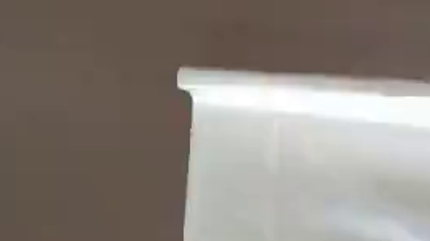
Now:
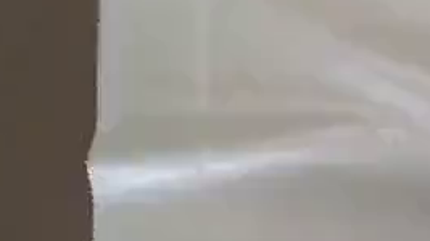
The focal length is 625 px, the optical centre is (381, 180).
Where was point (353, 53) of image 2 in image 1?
[391, 218]
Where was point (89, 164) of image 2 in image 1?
out of view
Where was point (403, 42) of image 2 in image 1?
out of view
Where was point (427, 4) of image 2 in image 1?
out of view
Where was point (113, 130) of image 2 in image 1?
out of view
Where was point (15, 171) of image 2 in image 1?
out of view
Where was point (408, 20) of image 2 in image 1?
out of view
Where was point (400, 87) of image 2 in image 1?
out of view
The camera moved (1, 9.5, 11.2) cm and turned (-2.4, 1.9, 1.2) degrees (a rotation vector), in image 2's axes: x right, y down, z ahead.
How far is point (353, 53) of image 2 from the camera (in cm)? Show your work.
In image 1: (391, 218)
Lens distortion: small
Without the rotation = (391, 218) rotated by (2.4, -1.9, -1.2) degrees = (371, 192)
Shift in y = 192 − 53 = 139 px
Pixels from centre = 192 − 180 = 12 px
Depth = (focal length × move down − pixels from centre × move ahead) / shift = (625 × 9.5 − 12 × 11.2) / 139 = (5937.5 − 134.4) / 139 = 5803.1 / 139 = 41.7 cm
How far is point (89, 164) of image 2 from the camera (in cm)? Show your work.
In image 1: out of view, so can't triangulate
Depth by eye ≈ 44.8 cm
